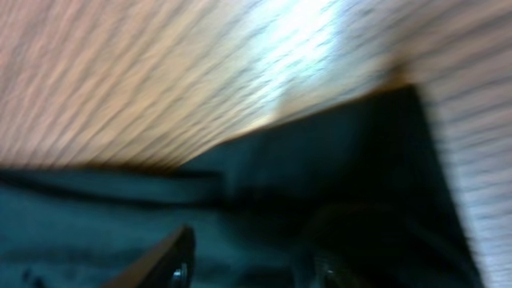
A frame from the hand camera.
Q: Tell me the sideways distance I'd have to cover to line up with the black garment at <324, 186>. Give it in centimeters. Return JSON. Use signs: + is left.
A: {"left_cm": -3.3}
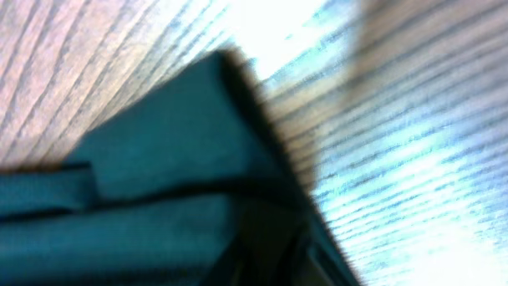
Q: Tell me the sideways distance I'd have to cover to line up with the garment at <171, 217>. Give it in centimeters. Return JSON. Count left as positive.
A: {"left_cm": 4.9}
